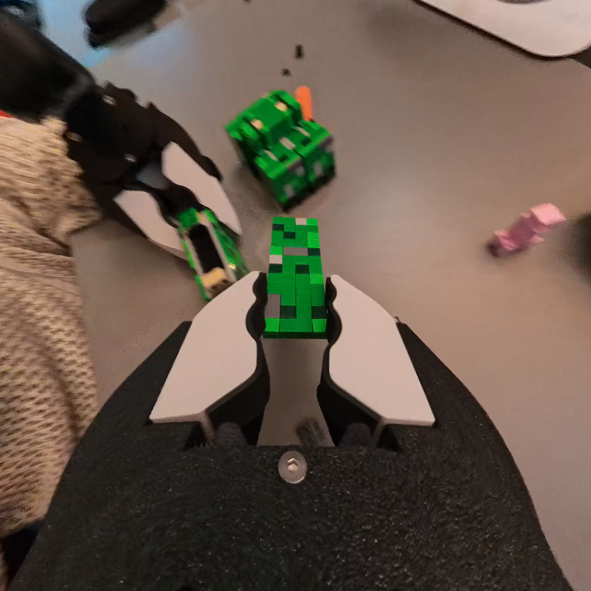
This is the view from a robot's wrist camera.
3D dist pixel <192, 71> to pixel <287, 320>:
465 mm.
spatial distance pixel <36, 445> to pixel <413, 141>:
497 mm.
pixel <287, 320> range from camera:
129 mm.
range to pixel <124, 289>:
276 mm.
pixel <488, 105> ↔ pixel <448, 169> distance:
85 mm.
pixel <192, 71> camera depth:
382 mm.
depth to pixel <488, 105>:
246 mm.
